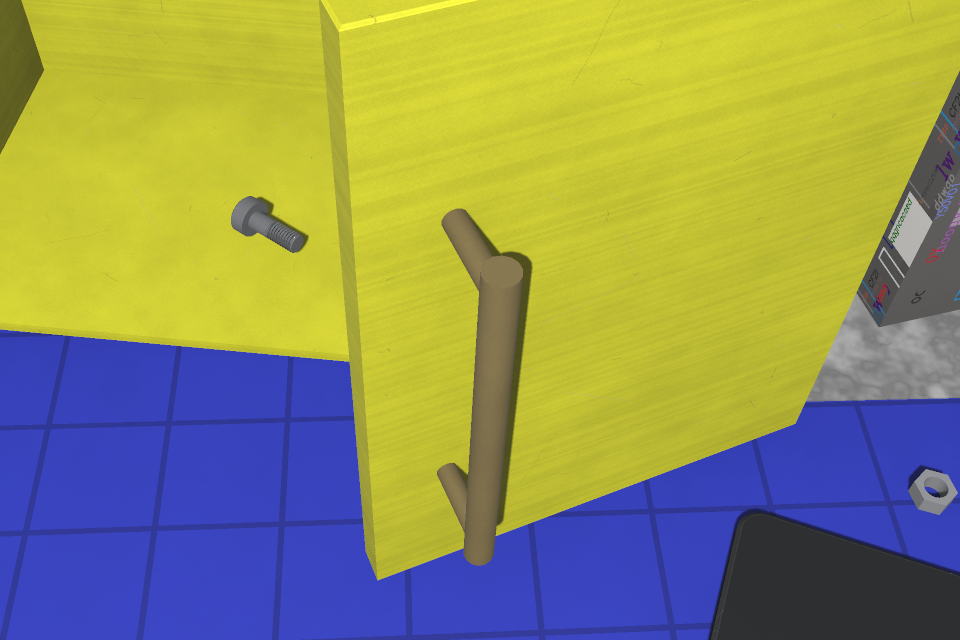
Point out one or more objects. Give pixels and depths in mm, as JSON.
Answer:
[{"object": "bolt", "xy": [259, 222], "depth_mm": 551}]

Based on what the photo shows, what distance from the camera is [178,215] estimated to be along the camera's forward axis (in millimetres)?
571

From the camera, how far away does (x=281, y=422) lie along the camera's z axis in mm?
502

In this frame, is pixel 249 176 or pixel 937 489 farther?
pixel 249 176

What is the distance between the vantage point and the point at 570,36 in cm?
27.3

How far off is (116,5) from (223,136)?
0.088 metres

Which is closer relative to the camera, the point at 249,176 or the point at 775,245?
the point at 775,245

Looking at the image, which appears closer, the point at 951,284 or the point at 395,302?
the point at 395,302

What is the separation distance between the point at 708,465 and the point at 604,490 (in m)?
0.053

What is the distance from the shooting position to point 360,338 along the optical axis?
328 mm

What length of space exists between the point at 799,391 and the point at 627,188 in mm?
195

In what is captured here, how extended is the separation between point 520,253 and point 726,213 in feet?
0.244

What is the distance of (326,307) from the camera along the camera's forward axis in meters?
0.536

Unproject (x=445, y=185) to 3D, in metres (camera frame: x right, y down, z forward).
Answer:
(-0.009, -0.035, 0.294)

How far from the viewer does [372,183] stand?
0.927 ft

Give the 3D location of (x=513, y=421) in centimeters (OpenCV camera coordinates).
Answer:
(1.2, 3.6, 40.1)

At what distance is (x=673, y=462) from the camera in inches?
19.07

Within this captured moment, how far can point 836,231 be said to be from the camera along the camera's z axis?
15.56 inches
